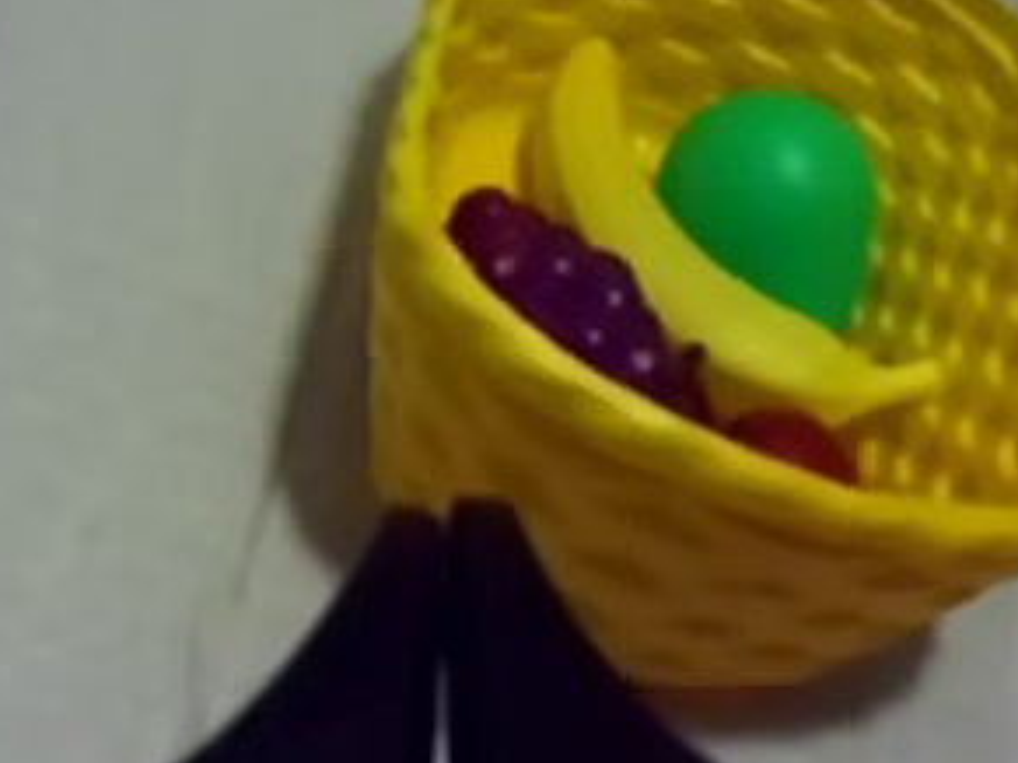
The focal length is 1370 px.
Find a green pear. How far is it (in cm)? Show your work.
Position in the image: (778, 197)
Opposite edges: (673, 138), (873, 238)
Size in pixels = sqrt((873 - 673)**2 + (238 - 138)**2) = 224 px
Physical size ~ 6.4 cm
Distance = focal length * physical size / size in pixels = 1370 * 6.4 / 224 = 39.1 cm
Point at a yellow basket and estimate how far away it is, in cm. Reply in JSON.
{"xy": [753, 558], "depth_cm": 23.8}
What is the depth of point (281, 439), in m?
0.32
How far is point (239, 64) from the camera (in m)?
0.40
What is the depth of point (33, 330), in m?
0.31
